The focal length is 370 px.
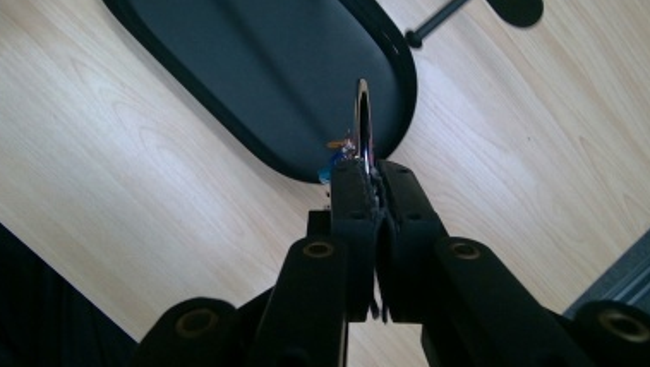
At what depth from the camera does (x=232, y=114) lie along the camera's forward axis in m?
0.320

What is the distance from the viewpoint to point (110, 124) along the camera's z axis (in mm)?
317

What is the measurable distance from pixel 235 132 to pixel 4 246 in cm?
23.3

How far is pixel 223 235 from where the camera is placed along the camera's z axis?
1.090ft

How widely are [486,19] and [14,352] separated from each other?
532 mm

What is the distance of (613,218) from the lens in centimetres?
35.6

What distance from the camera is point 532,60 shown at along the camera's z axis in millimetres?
333

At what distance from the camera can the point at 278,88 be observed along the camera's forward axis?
319 millimetres

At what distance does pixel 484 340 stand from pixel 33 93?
381mm

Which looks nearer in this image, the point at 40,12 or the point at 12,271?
the point at 40,12

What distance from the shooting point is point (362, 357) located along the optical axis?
1.158 ft

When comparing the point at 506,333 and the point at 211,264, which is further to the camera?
the point at 211,264

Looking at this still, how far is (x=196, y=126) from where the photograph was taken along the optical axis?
0.321 metres

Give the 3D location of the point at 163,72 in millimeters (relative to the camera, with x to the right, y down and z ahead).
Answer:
(-135, -93, 315)

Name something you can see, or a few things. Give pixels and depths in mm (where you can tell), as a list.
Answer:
- tray (234, 67): 316 mm
- ring (364, 127)

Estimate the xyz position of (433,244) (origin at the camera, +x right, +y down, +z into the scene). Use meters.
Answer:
(0.023, 0.013, 0.077)

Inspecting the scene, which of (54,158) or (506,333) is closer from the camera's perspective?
(506,333)

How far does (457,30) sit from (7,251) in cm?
44.8
